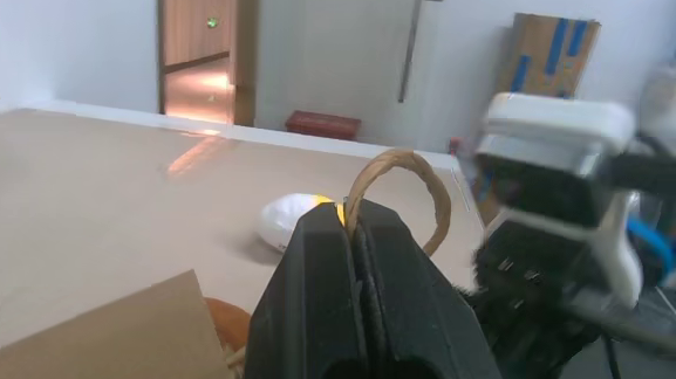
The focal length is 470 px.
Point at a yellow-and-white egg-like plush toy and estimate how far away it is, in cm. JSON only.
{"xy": [279, 216], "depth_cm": 41.8}
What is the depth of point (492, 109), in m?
0.165
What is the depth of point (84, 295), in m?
0.361
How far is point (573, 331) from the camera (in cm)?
17.9
